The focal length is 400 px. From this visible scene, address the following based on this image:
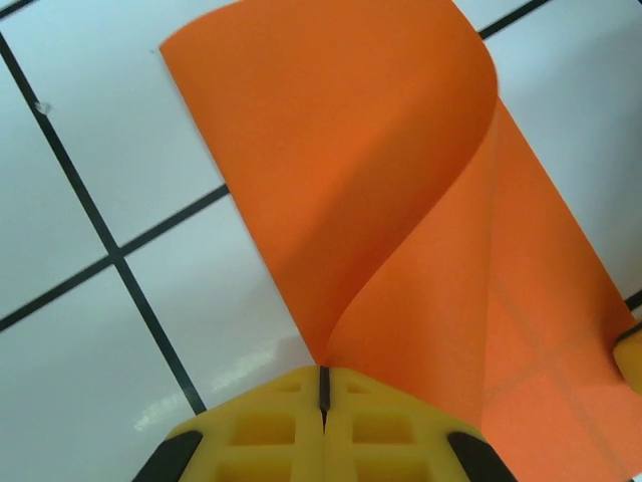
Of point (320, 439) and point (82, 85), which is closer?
point (320, 439)

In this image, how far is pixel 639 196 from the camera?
0.420ft

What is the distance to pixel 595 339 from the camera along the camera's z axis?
0.123m

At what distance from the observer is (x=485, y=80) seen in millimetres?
134

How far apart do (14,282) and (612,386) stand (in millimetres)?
194

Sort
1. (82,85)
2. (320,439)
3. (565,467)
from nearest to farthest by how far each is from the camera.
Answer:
1. (320,439)
2. (565,467)
3. (82,85)

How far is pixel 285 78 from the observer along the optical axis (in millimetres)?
136

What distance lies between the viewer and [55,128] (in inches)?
5.39

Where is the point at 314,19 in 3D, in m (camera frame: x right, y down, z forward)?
(-0.002, -0.079, 0.139)

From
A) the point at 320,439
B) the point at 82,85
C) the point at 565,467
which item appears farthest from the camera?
the point at 82,85

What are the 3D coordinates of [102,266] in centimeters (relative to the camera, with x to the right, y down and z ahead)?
(-7.2, 0.8, 13.0)

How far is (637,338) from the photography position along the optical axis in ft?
0.360

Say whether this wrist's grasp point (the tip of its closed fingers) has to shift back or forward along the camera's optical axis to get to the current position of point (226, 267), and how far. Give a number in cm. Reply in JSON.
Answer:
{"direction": "forward", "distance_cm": 3.5}

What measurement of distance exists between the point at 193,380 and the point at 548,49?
16.2 cm

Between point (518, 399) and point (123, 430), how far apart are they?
0.123 m

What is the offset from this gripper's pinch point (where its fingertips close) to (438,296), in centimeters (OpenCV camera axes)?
(2.7, -2.1, 0.1)

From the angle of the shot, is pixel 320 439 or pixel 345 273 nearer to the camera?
pixel 320 439

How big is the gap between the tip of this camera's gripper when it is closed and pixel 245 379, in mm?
40

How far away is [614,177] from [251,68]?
5.00 inches

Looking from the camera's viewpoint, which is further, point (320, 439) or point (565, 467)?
point (565, 467)

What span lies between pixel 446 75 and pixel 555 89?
0.121 feet

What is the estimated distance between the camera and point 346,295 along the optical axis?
127mm

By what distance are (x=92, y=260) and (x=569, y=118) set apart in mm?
166

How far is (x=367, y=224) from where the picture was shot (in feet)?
0.425

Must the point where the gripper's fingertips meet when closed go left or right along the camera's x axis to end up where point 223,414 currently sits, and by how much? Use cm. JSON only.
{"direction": "left", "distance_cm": 1.8}

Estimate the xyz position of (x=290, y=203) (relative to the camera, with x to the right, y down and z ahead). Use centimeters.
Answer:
(-0.9, -1.3, 13.1)

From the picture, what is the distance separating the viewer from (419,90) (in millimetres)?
135
